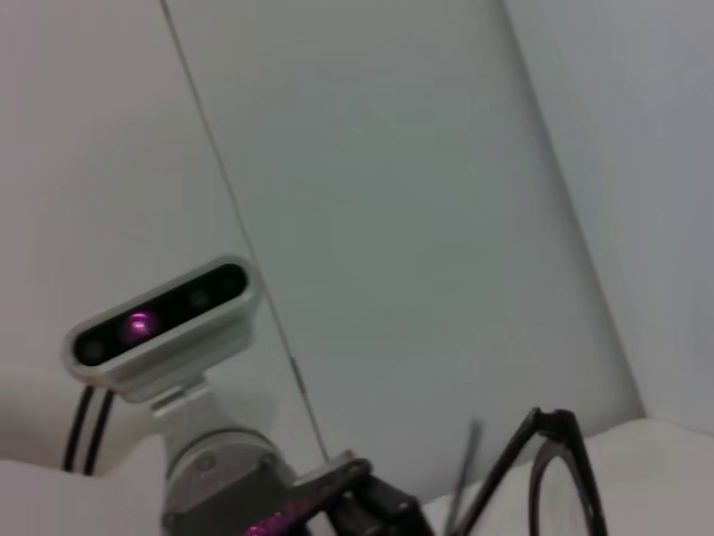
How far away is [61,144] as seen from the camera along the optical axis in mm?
640

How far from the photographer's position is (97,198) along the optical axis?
25.44 inches

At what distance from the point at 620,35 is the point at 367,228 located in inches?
11.55

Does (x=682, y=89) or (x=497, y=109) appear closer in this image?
(x=682, y=89)

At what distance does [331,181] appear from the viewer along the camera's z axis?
69.5 cm

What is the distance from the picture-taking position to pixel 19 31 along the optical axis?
629 millimetres

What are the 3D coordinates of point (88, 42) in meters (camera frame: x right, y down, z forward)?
(-0.258, -0.212, 0.638)

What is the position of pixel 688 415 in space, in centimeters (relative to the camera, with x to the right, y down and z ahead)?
(32.8, 14.8, 69.1)

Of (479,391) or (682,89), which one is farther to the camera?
(479,391)

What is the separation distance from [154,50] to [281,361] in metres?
0.326

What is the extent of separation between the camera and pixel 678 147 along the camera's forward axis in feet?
1.872

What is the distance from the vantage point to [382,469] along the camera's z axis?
69.8 cm

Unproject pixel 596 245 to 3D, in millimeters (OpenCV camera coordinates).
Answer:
(248, -26, 728)

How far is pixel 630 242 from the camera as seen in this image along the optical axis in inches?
26.67

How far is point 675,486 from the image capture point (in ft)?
1.926

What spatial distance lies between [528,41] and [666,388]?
390mm

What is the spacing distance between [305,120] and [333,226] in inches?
4.37

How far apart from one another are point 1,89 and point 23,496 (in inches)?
15.25

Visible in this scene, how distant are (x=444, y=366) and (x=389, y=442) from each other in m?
0.098

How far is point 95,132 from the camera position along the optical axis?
2.121ft
